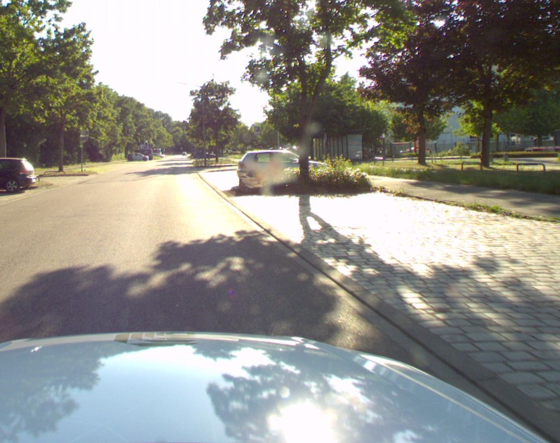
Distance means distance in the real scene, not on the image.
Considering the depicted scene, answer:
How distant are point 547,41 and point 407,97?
1208cm

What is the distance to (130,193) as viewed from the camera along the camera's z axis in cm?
1860

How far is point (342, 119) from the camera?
49793 mm

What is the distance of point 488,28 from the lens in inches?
864

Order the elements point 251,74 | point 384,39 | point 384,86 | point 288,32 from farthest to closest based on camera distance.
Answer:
point 384,86
point 251,74
point 384,39
point 288,32

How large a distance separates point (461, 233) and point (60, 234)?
23.0 ft

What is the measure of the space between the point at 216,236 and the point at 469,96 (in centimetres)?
2333

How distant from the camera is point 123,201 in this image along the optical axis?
15.3m

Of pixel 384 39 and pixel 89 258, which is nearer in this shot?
pixel 89 258

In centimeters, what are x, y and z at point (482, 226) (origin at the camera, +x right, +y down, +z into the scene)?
(344, 1, 1031)

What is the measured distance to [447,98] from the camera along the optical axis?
29.5 meters

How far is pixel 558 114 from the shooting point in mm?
68268

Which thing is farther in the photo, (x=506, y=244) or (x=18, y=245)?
(x=506, y=244)

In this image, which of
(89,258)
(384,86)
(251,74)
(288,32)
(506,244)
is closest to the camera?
(89,258)

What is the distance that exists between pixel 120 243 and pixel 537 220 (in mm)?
7724

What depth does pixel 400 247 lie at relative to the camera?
8271mm

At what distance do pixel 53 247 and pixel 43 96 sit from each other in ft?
53.5

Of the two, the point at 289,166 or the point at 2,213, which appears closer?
the point at 2,213

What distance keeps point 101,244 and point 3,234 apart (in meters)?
2.64

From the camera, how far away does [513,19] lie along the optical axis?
822 inches

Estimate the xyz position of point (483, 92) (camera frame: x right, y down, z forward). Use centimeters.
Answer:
(1001, -677, 2851)

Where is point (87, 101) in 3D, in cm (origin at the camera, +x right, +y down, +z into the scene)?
(-1416, -852, 3354)

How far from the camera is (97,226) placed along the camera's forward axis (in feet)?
32.5
